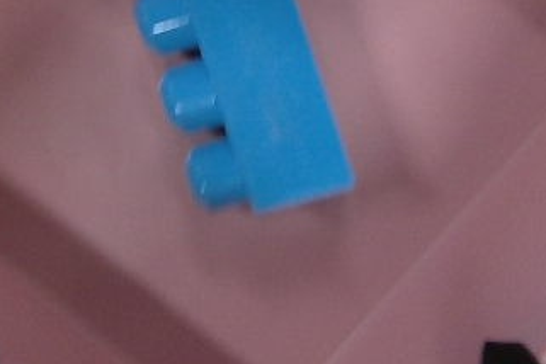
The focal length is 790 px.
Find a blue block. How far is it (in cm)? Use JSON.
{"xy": [247, 80], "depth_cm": 28.3}
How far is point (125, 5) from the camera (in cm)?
31.9
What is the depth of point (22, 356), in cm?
27.3
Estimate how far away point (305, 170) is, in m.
0.28
